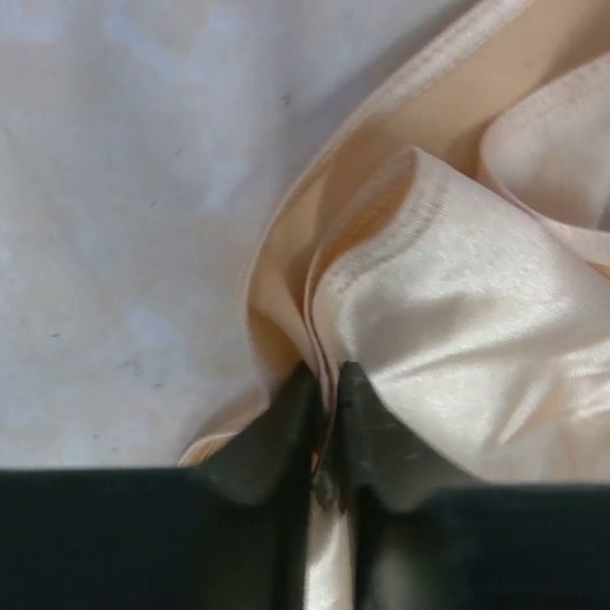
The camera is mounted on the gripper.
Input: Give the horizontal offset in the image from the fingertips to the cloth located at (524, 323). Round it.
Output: About 5 cm right, I think.
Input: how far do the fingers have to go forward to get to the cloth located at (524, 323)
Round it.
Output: Around 1 cm to go.
